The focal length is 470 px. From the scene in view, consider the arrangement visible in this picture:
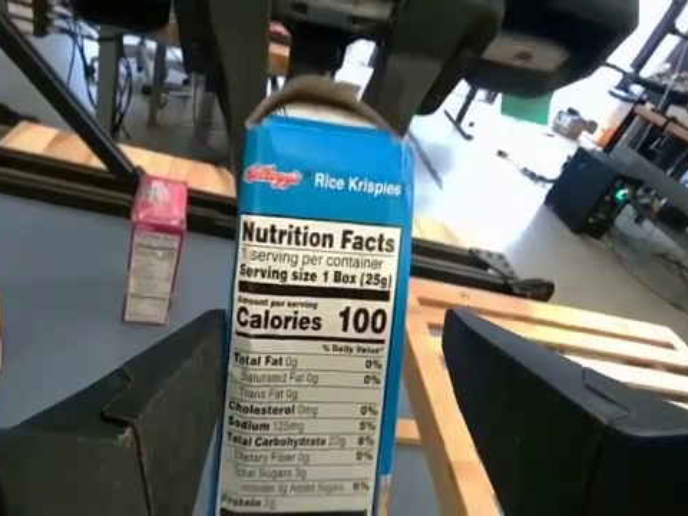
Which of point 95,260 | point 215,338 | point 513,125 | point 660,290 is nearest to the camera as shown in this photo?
point 215,338

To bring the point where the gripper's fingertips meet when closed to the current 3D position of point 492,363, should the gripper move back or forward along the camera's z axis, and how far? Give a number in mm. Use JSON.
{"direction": "back", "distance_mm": 21}

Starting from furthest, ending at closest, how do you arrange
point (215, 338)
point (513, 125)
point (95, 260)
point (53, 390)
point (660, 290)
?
1. point (513, 125)
2. point (660, 290)
3. point (95, 260)
4. point (53, 390)
5. point (215, 338)

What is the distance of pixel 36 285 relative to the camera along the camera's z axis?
0.414 metres

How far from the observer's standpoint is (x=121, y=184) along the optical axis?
1.814 ft

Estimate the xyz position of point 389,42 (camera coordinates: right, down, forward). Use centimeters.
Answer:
(1.3, -6.4, 13.9)

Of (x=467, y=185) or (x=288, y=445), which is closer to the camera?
(x=288, y=445)

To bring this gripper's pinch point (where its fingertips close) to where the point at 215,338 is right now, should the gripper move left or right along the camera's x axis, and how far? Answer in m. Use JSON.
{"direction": "left", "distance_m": 0.026}

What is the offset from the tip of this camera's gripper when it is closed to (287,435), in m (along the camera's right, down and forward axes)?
(-0.013, 0.019, -0.015)

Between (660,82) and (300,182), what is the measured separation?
443.6cm

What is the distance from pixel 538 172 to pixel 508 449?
4.204 metres

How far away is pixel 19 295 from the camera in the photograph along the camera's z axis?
1.306 ft

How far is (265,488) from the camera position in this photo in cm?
9.3

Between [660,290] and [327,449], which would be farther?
[660,290]

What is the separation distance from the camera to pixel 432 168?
3494mm

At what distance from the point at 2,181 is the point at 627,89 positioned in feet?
14.747

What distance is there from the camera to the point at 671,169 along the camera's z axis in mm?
3349

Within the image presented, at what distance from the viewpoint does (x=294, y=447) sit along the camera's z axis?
95mm

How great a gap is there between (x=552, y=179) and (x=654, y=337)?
384.8 centimetres

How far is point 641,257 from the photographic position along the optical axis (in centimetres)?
340.6

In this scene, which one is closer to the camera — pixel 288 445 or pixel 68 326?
pixel 288 445

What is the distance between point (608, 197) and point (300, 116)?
3.656m

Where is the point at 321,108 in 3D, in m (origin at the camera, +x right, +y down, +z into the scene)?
(-0.005, -0.035, 0.107)

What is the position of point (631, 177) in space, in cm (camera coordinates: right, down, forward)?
(188.3, -53.5, 321.6)

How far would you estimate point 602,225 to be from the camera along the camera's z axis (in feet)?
11.222

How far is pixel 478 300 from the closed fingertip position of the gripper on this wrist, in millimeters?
247

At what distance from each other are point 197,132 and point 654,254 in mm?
3264
